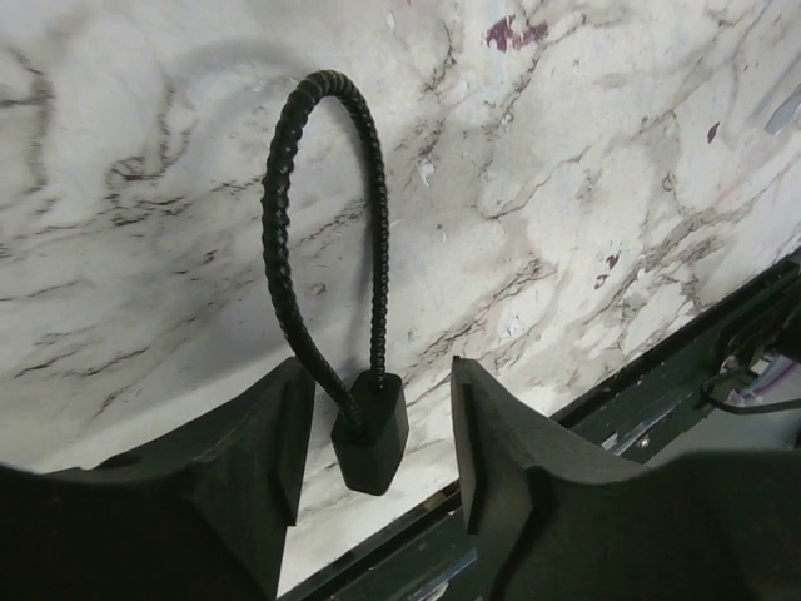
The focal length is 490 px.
How far left or right should I steer the arm to line up with the black block seen at (371, 456) (mm)?
-> Left: 4 mm.
